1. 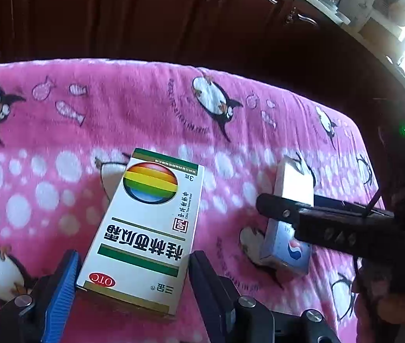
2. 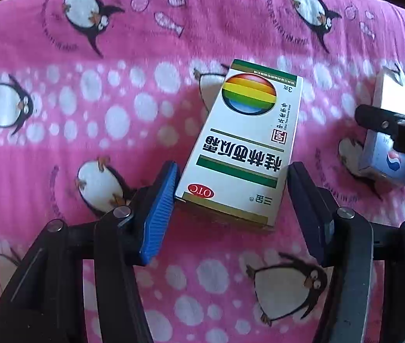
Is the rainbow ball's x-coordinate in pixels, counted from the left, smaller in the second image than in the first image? no
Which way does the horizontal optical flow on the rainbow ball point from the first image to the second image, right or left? right
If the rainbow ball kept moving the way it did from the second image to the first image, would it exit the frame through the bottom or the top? the bottom
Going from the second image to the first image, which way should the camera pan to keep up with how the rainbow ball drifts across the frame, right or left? left
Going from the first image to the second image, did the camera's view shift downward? yes
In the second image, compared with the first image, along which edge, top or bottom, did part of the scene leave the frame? top
